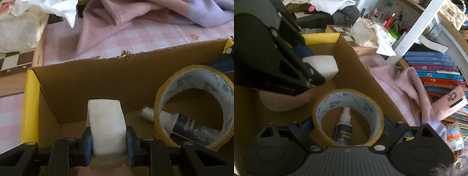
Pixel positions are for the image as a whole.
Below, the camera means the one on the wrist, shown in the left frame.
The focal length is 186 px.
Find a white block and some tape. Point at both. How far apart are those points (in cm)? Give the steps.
White block: at (107, 128), depth ~ 13.2 cm
Tape: at (198, 106), depth ~ 26.5 cm
Offset in the image plane ~ 13.7 cm
Depth offset = 26.5 - 13.2 = 13.3 cm
Distance = sqrt(offset in the image plane**2 + depth offset**2) = sqrt(13.7**2 + 13.3**2) = 19.1 cm
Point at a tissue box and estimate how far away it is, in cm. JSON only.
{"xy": [18, 23], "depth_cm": 25.3}
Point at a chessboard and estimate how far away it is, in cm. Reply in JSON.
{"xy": [3, 61], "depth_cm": 29.0}
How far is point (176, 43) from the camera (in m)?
0.37
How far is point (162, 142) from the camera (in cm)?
9.7
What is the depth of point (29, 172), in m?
0.07
